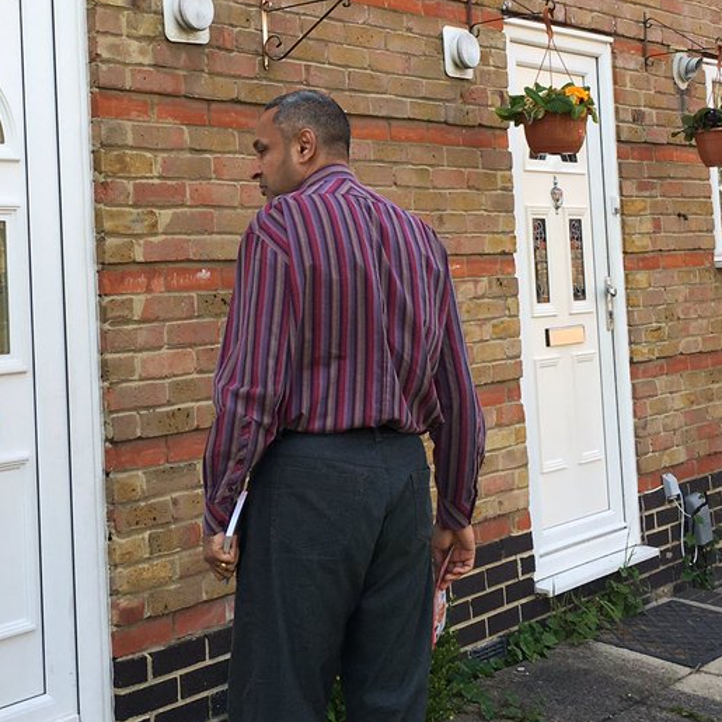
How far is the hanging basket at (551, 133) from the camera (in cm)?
573.0
